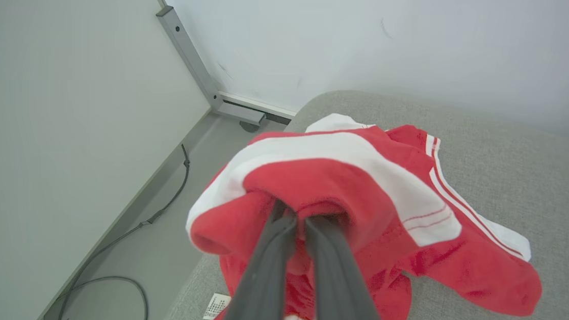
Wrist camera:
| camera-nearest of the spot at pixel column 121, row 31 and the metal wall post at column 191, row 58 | The spot at pixel column 121, row 31. |
